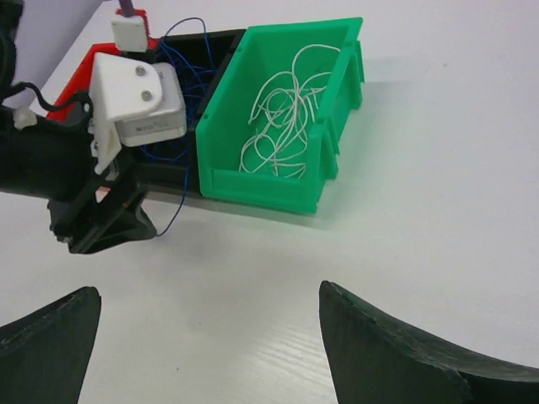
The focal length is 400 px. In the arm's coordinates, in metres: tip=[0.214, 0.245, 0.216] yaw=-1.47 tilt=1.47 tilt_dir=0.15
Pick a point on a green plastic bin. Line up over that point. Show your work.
Green plastic bin: pixel (265, 52)
Where the gripper would land: (321, 397)
Gap right in the picture ≈ 0.005 m, ignoring height (the point only appears left of the landing spot because of the viewpoint)
Gap up in the picture ≈ 0.331 m
Picture right, in the arm's axes = (cos(yaw), sin(yaw)) = (cos(-1.47), sin(-1.47)) = (0.101, -0.995)
Picture up, in the arm's axes = (-sin(yaw), cos(yaw)) = (0.995, 0.101)
Move = gap right · picture right + gap up · picture up = 0.005 · (0.101, -0.995) + 0.331 · (0.995, 0.101) = (0.330, 0.028) m
Target = tip + move = (0.214, 0.245) + (0.330, 0.028) = (0.544, 0.273) m
Distance to move = √(0.330² + 0.028²) = 0.331 m
Lined up to begin with (within 0.02 m)? 0.331 ≥ 0.02, so no
